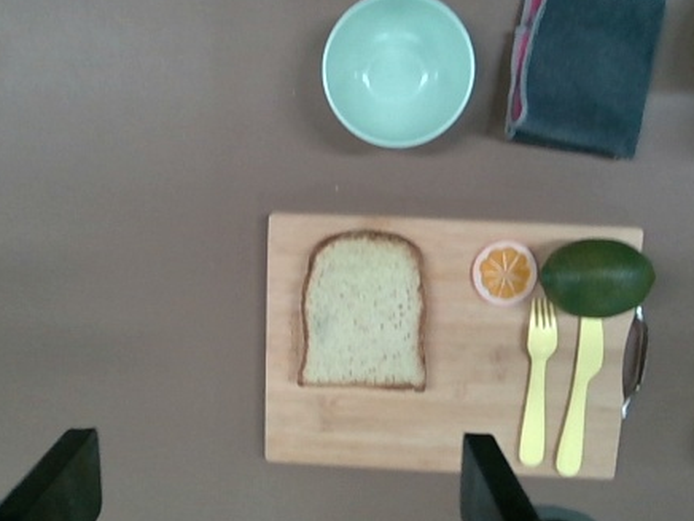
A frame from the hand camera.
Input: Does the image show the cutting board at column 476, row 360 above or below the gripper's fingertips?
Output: above
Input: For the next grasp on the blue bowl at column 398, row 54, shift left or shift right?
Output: right
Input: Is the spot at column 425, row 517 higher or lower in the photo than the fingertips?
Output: lower
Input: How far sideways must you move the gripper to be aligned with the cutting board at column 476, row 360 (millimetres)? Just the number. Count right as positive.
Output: +151
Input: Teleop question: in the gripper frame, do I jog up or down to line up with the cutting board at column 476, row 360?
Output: down
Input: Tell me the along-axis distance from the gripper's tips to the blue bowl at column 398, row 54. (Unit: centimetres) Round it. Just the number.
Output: 38
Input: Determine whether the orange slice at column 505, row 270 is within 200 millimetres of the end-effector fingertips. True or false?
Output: false
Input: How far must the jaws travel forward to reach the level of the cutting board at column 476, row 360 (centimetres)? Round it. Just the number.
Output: 38
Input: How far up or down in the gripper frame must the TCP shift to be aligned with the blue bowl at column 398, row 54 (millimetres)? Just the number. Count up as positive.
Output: +160
